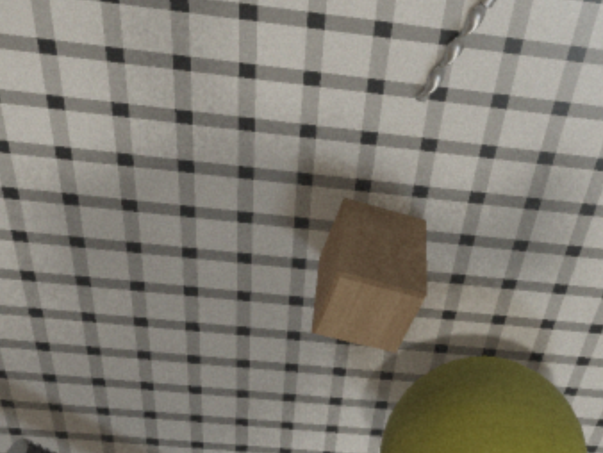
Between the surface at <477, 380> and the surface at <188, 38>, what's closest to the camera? the surface at <188, 38>
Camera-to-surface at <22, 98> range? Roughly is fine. ~0.25 m
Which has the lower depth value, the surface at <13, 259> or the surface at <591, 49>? the surface at <591, 49>
